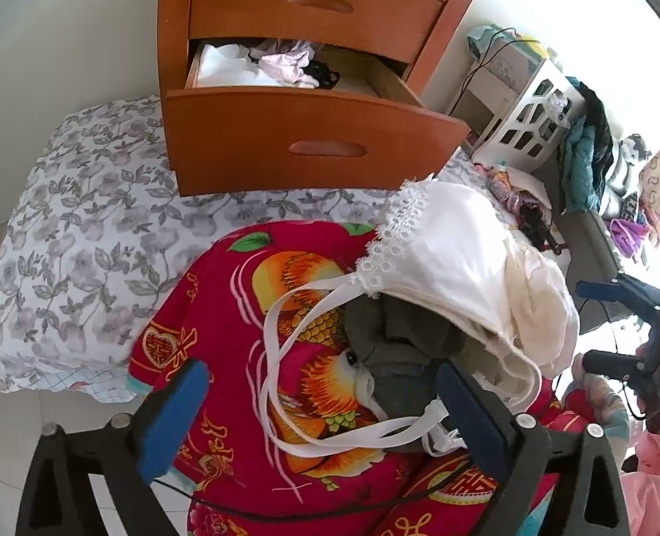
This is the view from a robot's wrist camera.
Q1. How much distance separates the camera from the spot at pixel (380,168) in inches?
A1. 14.7 inches

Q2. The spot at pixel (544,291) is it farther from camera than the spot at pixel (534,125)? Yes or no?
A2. no

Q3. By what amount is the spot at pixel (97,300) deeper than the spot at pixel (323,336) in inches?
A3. 5.9 inches

